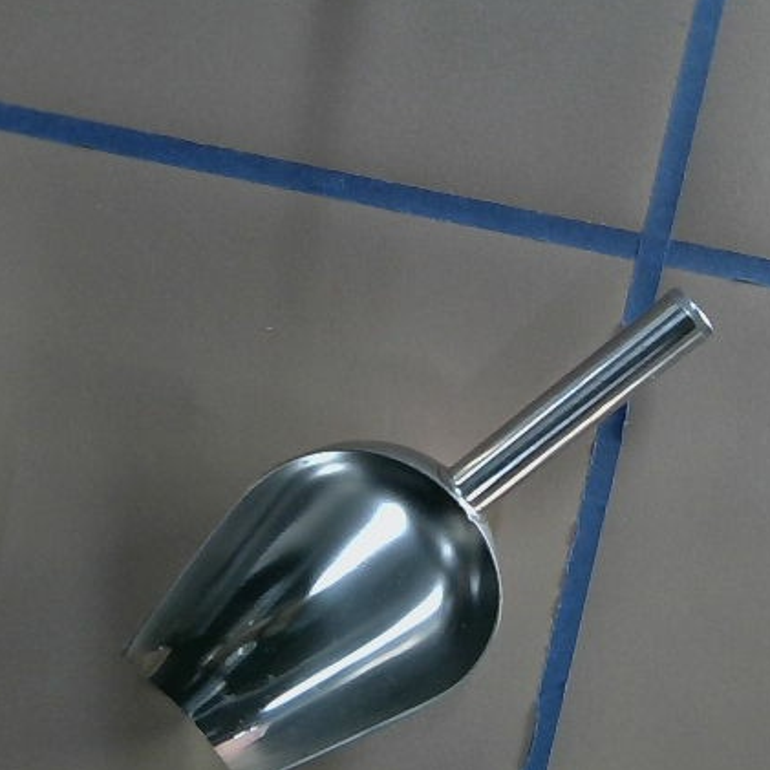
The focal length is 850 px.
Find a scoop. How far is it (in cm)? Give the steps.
Location: (333, 606)
Edges: (198, 724), (680, 293)
Size in the image = √((680 - 198)² + (724 - 293)²) = 647 px
True size ≈ 23.5 cm
Distance = focal length × true size / size in the image = 850 × 23.5 / 647 = 30.9 cm
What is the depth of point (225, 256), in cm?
31.5
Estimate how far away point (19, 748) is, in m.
0.34
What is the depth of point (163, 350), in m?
0.32
